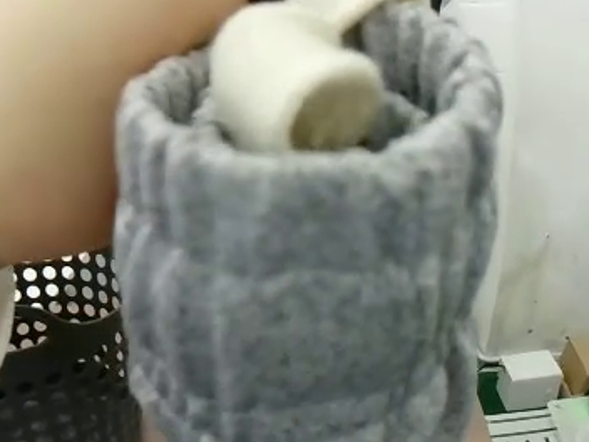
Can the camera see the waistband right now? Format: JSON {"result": true}
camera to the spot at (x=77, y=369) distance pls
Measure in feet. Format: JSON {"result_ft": 1.5}
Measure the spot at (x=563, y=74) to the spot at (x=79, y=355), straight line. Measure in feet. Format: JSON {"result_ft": 4.8}
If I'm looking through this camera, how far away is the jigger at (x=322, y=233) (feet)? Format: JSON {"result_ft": null}
